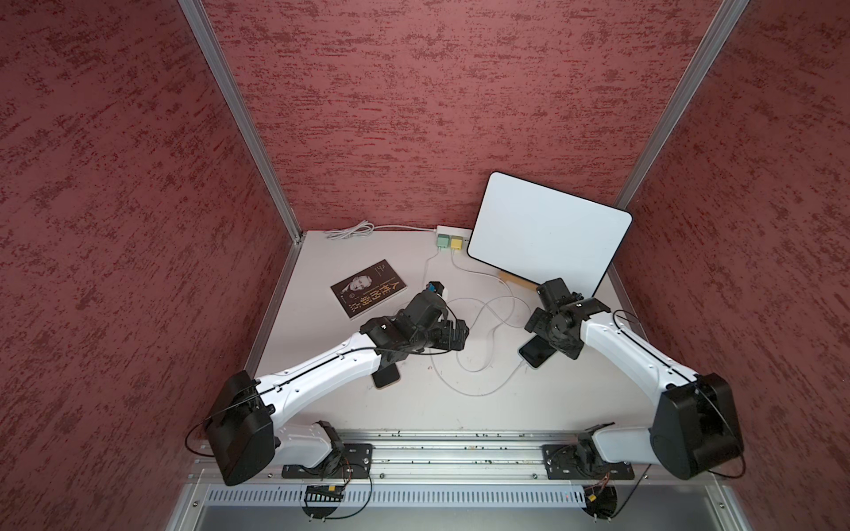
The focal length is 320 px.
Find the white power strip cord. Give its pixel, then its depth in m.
(362, 229), 1.219 m
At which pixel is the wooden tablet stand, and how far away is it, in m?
(512, 279), 1.055 m
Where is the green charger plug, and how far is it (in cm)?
(443, 240), 118.2 cm
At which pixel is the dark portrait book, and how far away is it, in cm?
(358, 291), 104.6 cm
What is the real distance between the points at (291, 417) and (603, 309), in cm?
55.6
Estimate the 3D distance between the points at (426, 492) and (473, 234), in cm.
72.0
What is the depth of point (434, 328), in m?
0.684
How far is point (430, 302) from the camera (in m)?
0.586
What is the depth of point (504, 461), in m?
0.765
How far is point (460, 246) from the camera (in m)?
1.164
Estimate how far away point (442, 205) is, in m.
1.170
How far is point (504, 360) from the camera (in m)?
0.912
